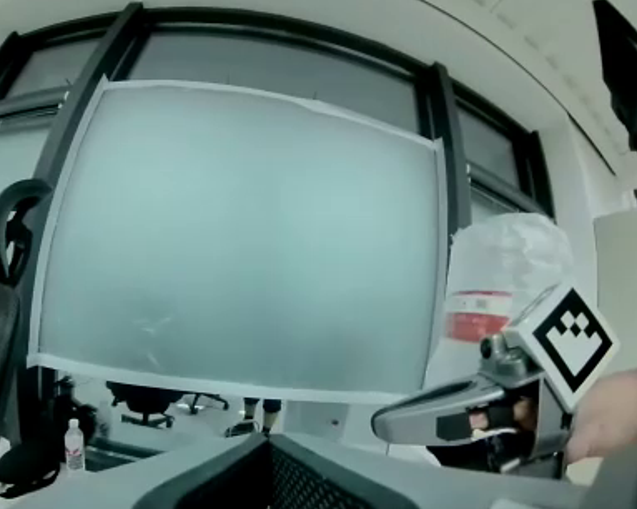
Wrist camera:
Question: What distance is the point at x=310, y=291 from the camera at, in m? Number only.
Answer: 0.924

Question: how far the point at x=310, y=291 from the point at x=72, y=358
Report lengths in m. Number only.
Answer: 0.948

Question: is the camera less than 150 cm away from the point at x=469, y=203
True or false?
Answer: true

